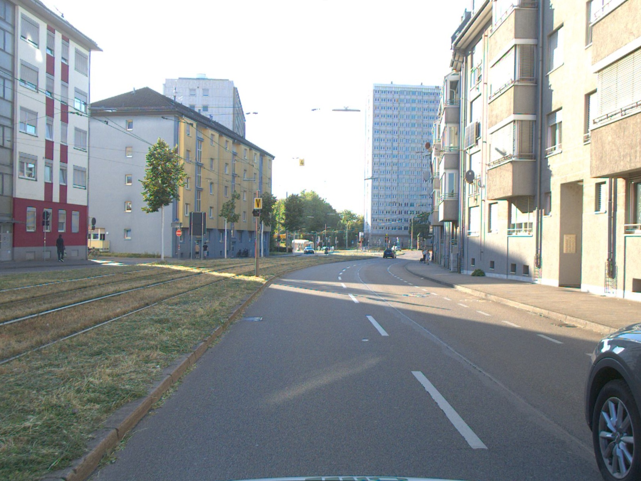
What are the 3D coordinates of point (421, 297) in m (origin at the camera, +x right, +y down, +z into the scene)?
(2.84, 1.53, 18.20)

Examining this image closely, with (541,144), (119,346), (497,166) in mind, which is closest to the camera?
(119,346)

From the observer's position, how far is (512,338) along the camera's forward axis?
10.6 m

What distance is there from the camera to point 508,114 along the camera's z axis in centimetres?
2508

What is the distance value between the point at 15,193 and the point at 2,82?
652cm

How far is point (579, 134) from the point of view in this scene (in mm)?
20527

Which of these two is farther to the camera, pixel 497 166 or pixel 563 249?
pixel 497 166

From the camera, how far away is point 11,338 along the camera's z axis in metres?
9.46

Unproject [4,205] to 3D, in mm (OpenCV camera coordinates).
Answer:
(-19438, -2062, 39809)

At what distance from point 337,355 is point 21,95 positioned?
3844 cm

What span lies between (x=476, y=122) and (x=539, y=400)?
28.6 m

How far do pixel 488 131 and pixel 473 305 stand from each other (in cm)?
1345

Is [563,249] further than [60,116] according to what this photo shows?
No

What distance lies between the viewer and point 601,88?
1723cm

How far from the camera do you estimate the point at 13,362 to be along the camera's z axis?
7.65 meters

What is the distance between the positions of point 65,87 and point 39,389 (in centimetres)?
4484

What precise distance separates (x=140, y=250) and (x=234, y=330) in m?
60.7

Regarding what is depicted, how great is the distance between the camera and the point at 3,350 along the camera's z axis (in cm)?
846

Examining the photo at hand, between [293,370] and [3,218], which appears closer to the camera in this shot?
[293,370]

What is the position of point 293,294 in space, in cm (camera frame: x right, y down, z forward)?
(-77, 148, 1878)

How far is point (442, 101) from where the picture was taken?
4229cm

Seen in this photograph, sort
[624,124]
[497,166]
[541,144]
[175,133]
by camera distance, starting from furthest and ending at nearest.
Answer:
1. [175,133]
2. [497,166]
3. [541,144]
4. [624,124]

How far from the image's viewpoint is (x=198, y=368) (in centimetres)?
776
